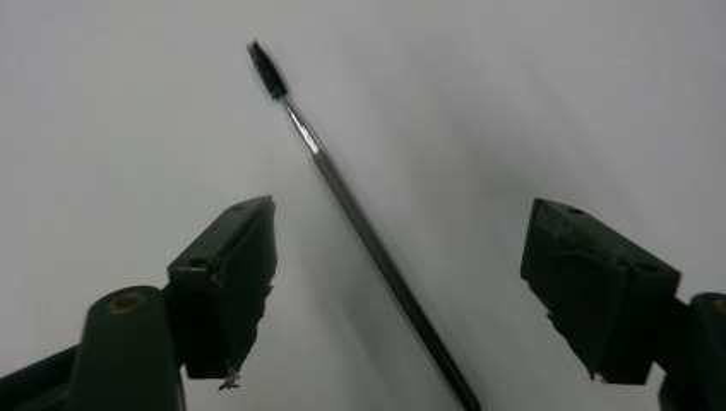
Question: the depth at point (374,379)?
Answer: 5.5 inches or so.

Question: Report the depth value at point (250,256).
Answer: Maybe 3.3 inches.

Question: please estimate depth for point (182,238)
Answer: 5.9 inches from the camera.

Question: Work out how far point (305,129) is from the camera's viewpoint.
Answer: Estimated at 6.2 inches.

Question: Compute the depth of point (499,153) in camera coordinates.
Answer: Around 6.2 inches.

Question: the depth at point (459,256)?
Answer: About 5.9 inches.

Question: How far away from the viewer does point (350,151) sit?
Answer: Roughly 6.2 inches.

